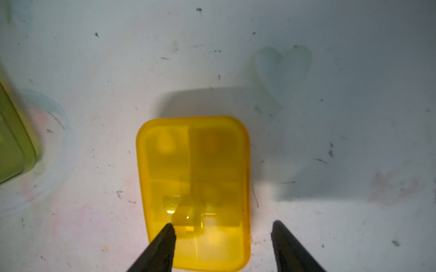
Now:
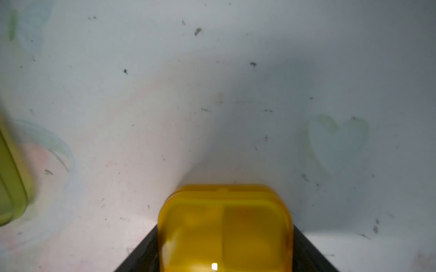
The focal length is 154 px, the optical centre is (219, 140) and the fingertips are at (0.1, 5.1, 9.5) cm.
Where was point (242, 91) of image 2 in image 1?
[193, 37]
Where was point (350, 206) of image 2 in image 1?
[303, 132]
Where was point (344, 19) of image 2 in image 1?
out of view
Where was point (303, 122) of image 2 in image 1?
[250, 56]
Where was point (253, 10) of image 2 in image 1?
out of view
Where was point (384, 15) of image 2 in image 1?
out of view
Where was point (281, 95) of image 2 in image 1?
[227, 34]
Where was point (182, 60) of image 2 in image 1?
[140, 17]
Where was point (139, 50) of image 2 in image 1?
[105, 13]
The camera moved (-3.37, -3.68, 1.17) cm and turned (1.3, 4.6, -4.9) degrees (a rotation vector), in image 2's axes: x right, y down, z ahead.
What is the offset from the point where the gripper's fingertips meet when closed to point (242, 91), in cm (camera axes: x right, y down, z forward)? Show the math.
Same point in image 1: (193, 37)
Lens distortion: small
Corrected for the turn = (193, 37) rotated by (-1.3, -4.6, 4.9) degrees = (189, 38)
Disparity in x = 189 − 242 = -53 px
Pixels from centre = 189 − 219 = -30 px
Depth = (focal length × move right − pixels from centre × move ahead) ÷ disparity = (154 × (-3.37) − (-30) × 1.17) ÷ (-53) = (-518.98 − (-35.1)) ÷ (-53) = -483.88 ÷ (-53) = 9.1 cm
Right of the camera ≈ 1.4 cm
Down from the camera ≈ -2.7 cm
Offset = (right, down, depth) − fingertips = (1.4, -2.7, 9.1) − (0.1, 5.1, 9.5) = (1.3, -7.8, -0.4) cm
Between the fingers? no
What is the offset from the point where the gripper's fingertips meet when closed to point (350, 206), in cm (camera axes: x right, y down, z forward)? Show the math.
Same point in image 1: (303, 132)
Lens distortion: small
Corrected for the turn = (303, 132) rotated by (-1.3, -4.6, 4.9) degrees = (288, 142)
Disparity in y = 142 − 206 = -64 px
Pixels from centre = 142 − 140 = 2 px
Depth = (focal length × move down − pixels from centre × move ahead) ÷ disparity = (154 × (-3.68) − 2 × 1.17) ÷ (-64) = (-566.72 − 2.34) ÷ (-64) = -569.06 ÷ (-64) = 8.9 cm
Right of the camera ≈ 7.6 cm
Down from the camera ≈ 3.6 cm
Offset = (right, down, depth) − fingertips = (7.6, 3.6, 8.9) − (0.1, 5.1, 9.5) = (7.5, -1.5, -0.6) cm
Between the fingers? no
